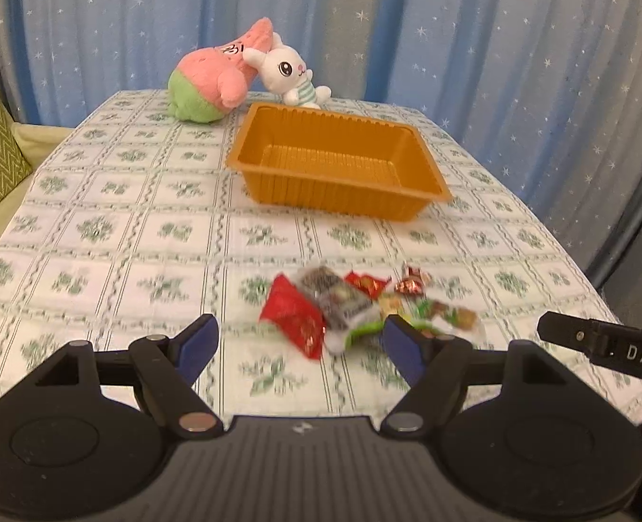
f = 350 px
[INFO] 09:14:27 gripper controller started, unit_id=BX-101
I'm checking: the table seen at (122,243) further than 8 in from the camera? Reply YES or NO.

YES

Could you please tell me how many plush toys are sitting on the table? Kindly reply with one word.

Two

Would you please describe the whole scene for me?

A table with a patterned cloth holds a plastic tray, some plush toys and a small pile of colourful wrapped items. Curtains with a star pattern hang behind it, and a dark gripper reaches in from the bottom of the view.

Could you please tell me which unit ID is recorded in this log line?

The recorded unit ID is BX-101.

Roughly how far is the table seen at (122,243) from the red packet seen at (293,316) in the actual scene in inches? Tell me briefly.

Just about 8.4 in.

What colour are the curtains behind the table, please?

The curtains are mostly blue, with some greyish parts.

